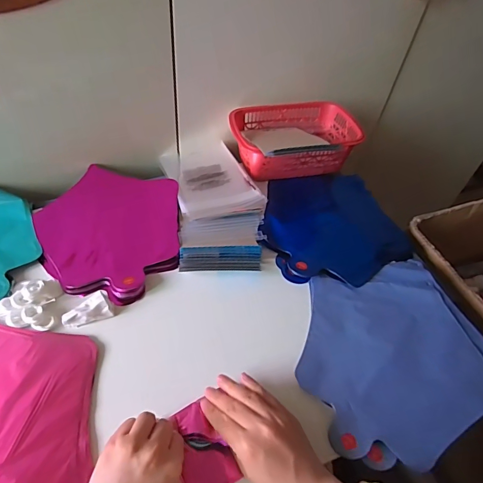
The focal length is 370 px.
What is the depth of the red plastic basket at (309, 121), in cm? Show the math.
Edges: (237, 148), (364, 135)
True size: about 22.9 cm
Size in pixels = sqrt((364 - 237)^2 + (148 - 135)^2) = 128 px
Depth = focal length * true size / size in pixels = 370 * 22.9 / 128 = 66.2 cm
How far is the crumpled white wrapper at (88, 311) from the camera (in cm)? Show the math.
Edges: (61, 322), (113, 307)
True size: about 6.8 cm
Size in pixels = sqrt((113 - 61)^2 + (322 - 307)^2) = 54 px
Depth = focal length * true size / size in pixels = 370 * 6.8 / 54 = 46.6 cm
